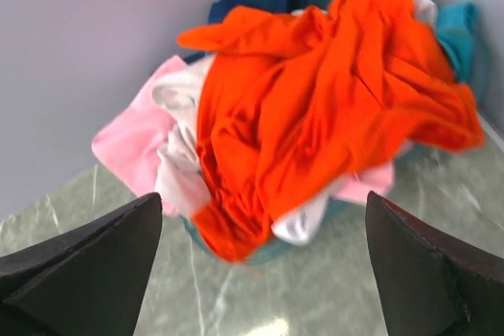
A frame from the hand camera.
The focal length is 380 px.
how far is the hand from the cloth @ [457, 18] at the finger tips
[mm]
326 mm.

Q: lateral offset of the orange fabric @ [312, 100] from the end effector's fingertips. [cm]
Right by 4.2 cm.

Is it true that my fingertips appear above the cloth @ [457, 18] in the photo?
No.

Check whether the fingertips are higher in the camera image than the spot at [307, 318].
Yes.

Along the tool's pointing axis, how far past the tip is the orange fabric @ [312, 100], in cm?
20.9 cm.

